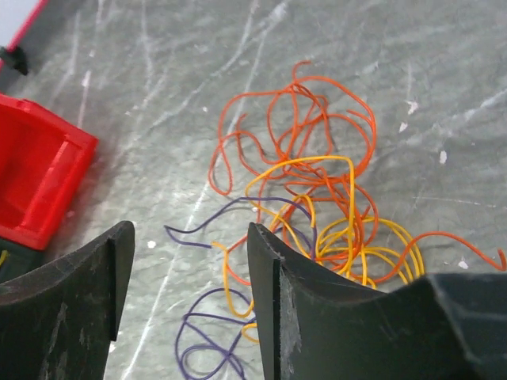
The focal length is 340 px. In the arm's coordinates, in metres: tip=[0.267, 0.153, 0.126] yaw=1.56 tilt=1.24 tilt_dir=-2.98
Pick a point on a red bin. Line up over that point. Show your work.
Red bin: at (2, 170)
Going straight down, the gripper lands at: (271, 262)
Gap right in the image ≈ -0.338 m
Gap up in the image ≈ 0.133 m
Image right, in the arm's axes = (cos(yaw), sin(yaw)) = (cos(1.56), sin(1.56)) = (0.011, 1.000)
Image up, in the arm's axes = (-sin(yaw), cos(yaw)) = (-1.000, 0.011)
Move = gap right · image right + gap up · image up = -0.338 · (0.011, 1.000) + 0.133 · (-1.000, 0.011) = (-0.137, -0.337) m
Goal = tip + move = (0.267, 0.153) + (-0.137, -0.337) = (0.130, -0.184) m
Length of the move = √((-0.137)² + (-0.337)²) = 0.364 m
Lined up before moving (within 0.02 m)? 0.364 ≥ 0.02, so no
